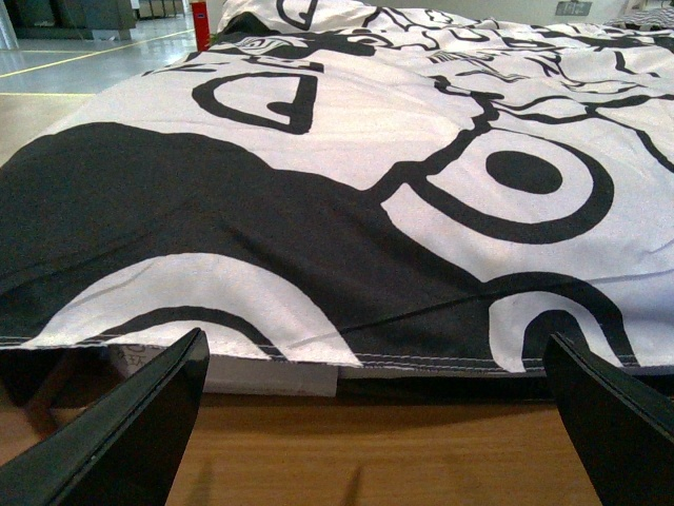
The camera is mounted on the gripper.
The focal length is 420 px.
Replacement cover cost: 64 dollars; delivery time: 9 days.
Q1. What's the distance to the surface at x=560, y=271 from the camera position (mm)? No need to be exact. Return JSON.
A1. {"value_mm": 182}

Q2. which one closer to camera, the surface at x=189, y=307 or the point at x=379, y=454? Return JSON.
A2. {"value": "surface at x=189, y=307"}

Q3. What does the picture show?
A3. The picture shows a black and white patterned cloth spread over a bed-like surface, seen from between two dark gripper fingers.

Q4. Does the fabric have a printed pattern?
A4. Yes, the fabric has a bold printed pattern.

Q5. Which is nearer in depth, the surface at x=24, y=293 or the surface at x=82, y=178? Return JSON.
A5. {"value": "surface at x=24, y=293"}

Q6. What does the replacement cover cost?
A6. The replacement cover costs 64 dollars.

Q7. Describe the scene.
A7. A large sheet of white fabric with bold black cartoon-like shapes is spread over a wide, flat surface. Its hem hangs over the front edge, above a brown wood-like surface, and two dark gripper fingers reach in from the lower corners. Behind it, a shiny floor and a small red object can be seen at the upper left.

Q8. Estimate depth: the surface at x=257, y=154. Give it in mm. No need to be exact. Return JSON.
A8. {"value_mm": 209}

